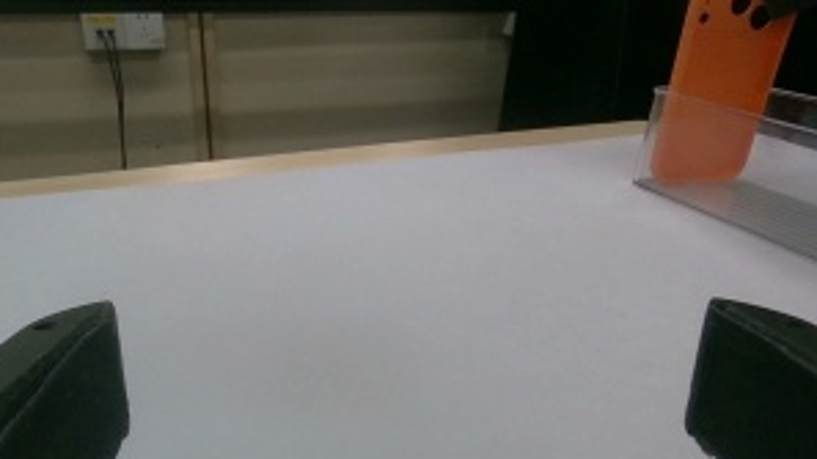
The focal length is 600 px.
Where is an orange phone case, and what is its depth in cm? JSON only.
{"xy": [733, 39], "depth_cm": 42.1}
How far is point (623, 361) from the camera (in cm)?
26.9
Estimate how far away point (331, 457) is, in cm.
21.3
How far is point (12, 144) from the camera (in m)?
1.329
